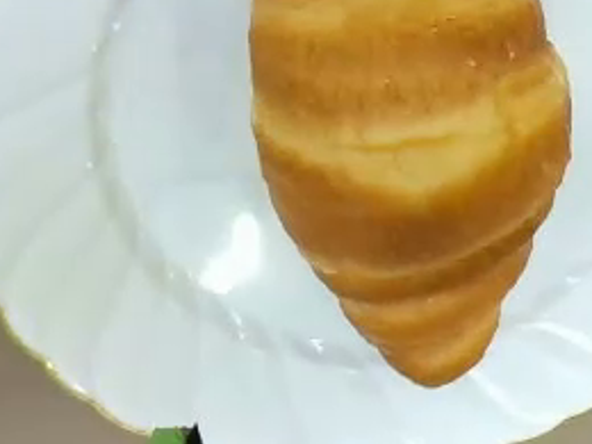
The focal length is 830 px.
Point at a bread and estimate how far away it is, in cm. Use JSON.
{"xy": [410, 96], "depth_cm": 15.2}
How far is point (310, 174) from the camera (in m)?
0.161
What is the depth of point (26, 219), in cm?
18.9
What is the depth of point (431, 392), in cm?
23.7
